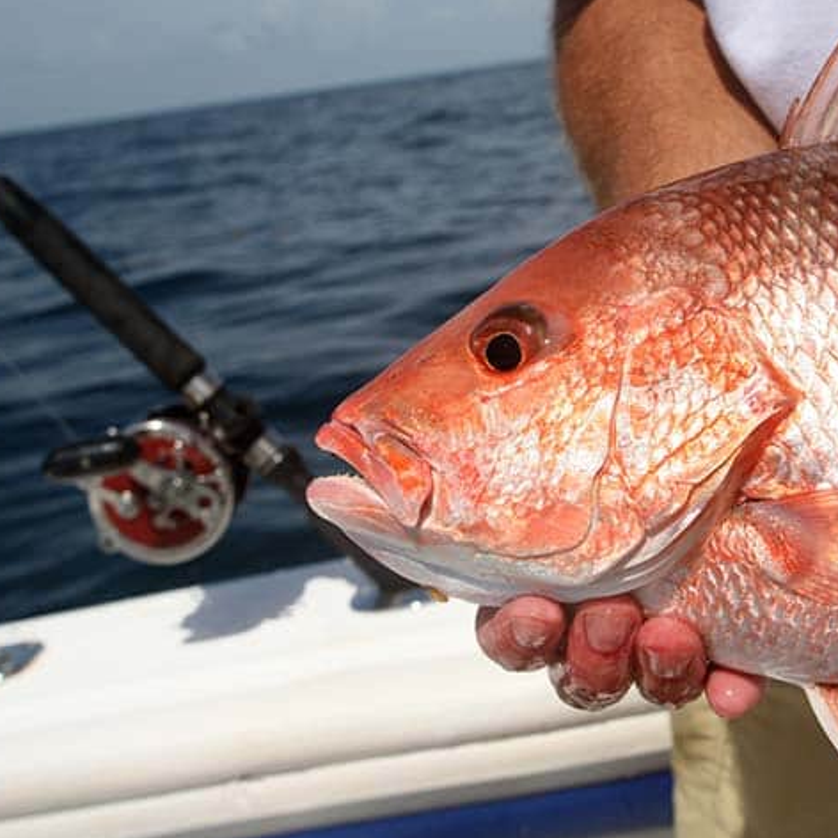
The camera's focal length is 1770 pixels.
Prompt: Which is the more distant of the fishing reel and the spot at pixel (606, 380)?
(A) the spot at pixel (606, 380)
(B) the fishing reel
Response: B

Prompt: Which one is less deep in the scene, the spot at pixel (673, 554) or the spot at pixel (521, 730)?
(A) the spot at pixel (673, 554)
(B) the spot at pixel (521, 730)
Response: A

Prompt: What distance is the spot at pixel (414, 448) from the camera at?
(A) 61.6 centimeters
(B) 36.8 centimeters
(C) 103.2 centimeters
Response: A

